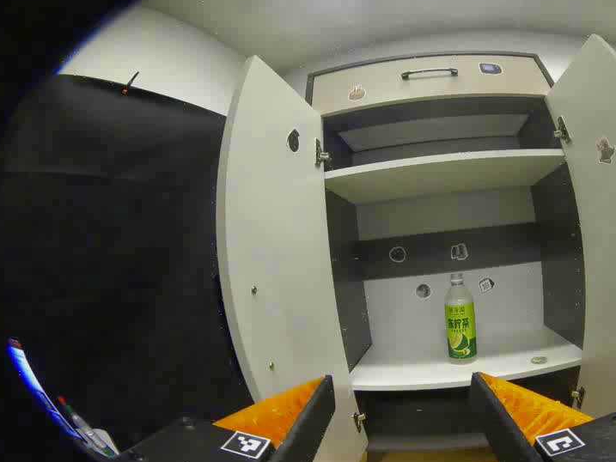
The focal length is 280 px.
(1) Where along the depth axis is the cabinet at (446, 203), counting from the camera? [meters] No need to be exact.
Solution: The cabinet at (446, 203) sits about 0.64 m away.
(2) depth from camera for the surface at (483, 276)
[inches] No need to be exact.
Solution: 23 in.
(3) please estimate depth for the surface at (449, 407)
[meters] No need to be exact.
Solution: Depth: 0.48 m.
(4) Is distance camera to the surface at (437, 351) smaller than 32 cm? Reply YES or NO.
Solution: NO
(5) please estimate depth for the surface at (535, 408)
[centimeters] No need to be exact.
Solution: Its depth is about 6 cm.
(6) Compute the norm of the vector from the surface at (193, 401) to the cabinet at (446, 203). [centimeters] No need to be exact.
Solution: It's about 109 cm.
